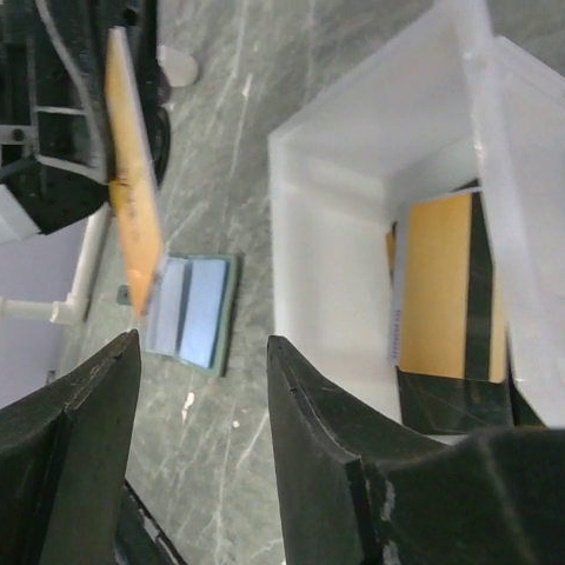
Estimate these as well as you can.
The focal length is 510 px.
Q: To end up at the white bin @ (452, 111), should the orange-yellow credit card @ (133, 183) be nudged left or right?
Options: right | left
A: right
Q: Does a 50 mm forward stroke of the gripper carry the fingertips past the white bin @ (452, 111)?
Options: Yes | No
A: No
